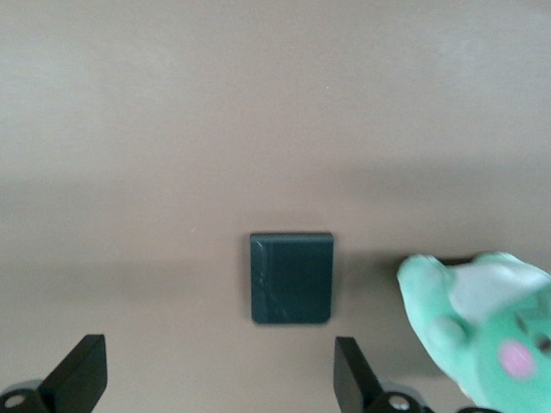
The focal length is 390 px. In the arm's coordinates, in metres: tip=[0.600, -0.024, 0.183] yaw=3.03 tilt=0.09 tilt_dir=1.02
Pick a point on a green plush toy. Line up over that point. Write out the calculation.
Green plush toy: at (489, 318)
Where the gripper would land: (242, 231)
Offset right in the image ~ 0.153 m
Offset up in the image ~ -0.023 m
Image right, in the arm's axes = (cos(yaw), sin(yaw)) = (cos(3.03), sin(3.03)) = (-0.994, 0.111)
Image up, in the arm's axes = (-sin(yaw), cos(yaw)) = (-0.111, -0.994)
Move = offset right * image right + offset up * image up = 0.153 * (-0.994, 0.111) + (-0.023) * (-0.111, -0.994) = (-0.150, 0.040) m
New position = tip + move = (0.600, -0.024) + (-0.150, 0.040) = (0.450, 0.016) m
Distance to move = sqrt((-0.150)**2 + 0.040**2) = 0.155 m
Lined up already (within 0.02 m)? 0.155 >= 0.02, so no
